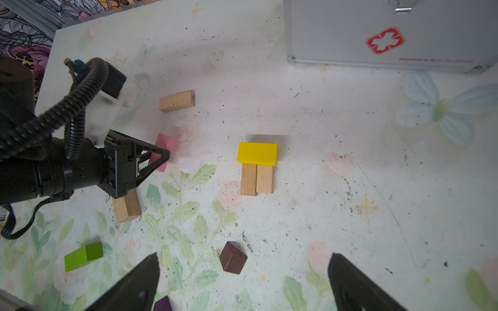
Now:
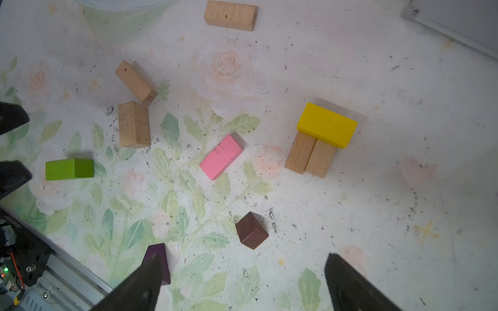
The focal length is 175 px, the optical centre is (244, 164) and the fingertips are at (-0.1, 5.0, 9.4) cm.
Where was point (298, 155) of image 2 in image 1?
[248, 182]
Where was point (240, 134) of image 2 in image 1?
[205, 181]
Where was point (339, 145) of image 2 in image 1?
[271, 164]
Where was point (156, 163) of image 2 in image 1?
[148, 227]
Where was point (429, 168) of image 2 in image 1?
[347, 156]
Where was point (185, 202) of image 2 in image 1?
[176, 252]
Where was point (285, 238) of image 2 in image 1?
[261, 254]
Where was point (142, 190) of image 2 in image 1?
[141, 254]
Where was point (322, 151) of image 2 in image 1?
[263, 173]
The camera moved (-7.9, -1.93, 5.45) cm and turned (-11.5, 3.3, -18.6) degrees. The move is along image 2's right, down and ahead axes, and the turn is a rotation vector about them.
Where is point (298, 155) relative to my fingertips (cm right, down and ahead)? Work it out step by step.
Match in image 1: (248, 182)
Lens distortion: small
Corrected for the turn = (248, 182) rotated by (11.5, -3.3, 18.6) degrees = (238, 146)
Disparity in x = 238 − 298 = -60 px
Pixels from centre = 238 − 244 = -6 px
Depth = (focal length × move right − pixels from centre × move ahead) / disparity = (175 × (-7.9) − (-6) × 5.45) / (-60) = (-1382.5 − (-32.7)) / (-60) = -1349.8 / (-60) = 22.5 cm
Right of the camera ≈ 7.0 cm
Down from the camera ≈ -1.0 cm
From the fingertips = (right, down, depth) − fingertips = (7.0, -1.0, 22.5) − (-0.1, 5.0, 9.4) = (7.1, -6.0, 13.1) cm
Would closing now pinch that exact spot? no
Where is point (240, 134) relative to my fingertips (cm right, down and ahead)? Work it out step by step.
Match in image 1: (205, 181)
Lens distortion: small
Corrected for the turn = (205, 181) rotated by (11.5, -3.3, 18.6) degrees = (196, 131)
Disparity in x = 196 − 240 = -44 px
Pixels from centre = 196 − 244 = -48 px
Depth = (focal length × move right − pixels from centre × move ahead) / disparity = (175 × (-7.9) − (-48) × 5.45) / (-44) = (-1382.5 − (-261.6)) / (-44) = -1120.9 / (-44) = 25.5 cm
Right of the camera ≈ -0.5 cm
Down from the camera ≈ -4.0 cm
From the fingertips = (right, down, depth) − fingertips = (-0.5, -4.0, 25.5) − (-0.1, 5.0, 9.4) = (-0.4, -9.0, 16.1) cm
Would closing now pinch that exact spot? no
